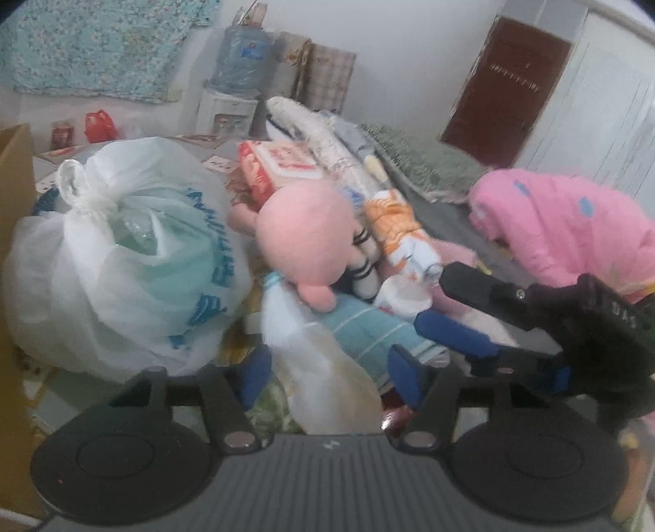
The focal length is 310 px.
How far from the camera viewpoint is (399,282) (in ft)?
0.882

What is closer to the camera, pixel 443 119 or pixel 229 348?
pixel 229 348

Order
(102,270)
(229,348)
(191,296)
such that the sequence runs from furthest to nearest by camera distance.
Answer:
1. (229,348)
2. (191,296)
3. (102,270)

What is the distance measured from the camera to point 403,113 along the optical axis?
85.01 inches

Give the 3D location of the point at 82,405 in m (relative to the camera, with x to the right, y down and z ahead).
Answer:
(-0.175, 0.091, 0.153)

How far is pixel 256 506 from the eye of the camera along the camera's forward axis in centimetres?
4.0

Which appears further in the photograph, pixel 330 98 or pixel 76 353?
pixel 330 98

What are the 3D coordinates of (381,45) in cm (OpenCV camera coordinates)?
(36.0, -156.9, 163.3)

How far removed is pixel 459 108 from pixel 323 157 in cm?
269.1

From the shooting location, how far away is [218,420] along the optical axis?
65 mm

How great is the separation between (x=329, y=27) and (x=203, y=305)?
6.384ft

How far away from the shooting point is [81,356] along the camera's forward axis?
0.140m

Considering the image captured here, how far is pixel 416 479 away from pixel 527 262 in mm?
632

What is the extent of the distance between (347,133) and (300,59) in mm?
1277

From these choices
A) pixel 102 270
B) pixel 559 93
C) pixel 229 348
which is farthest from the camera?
pixel 559 93

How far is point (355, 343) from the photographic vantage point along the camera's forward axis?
0.768 feet

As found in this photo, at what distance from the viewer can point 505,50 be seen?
183.4 centimetres

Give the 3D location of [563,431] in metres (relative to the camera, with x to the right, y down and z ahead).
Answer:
(0.056, 0.037, 0.050)

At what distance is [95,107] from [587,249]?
2.134 metres

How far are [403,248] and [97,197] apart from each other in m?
0.255

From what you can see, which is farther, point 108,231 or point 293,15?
point 293,15

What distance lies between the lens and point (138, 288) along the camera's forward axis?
15.1 centimetres

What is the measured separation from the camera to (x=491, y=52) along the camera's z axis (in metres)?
1.945
